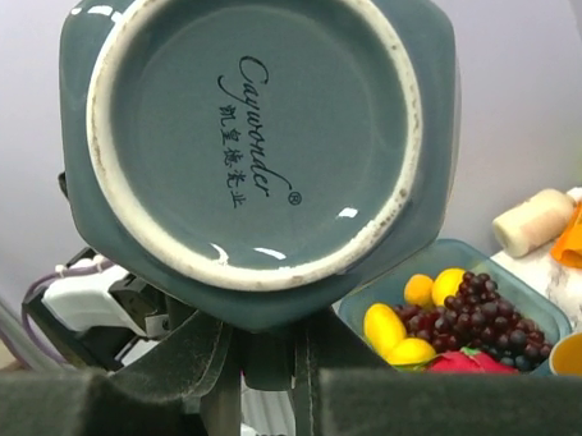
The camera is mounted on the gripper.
From the viewpoint of this photo, the point at x=389, y=212 is 85 mm away.
The distance between the lens and the point at x=361, y=23 is 79 mm.
Going straight from the point at x=102, y=50 to the point at x=389, y=212 covers 54 mm.
In camera coordinates, the point at x=493, y=287 has a depth of 745 mm.
The camera is separated from the point at x=508, y=118 by 866 mm.
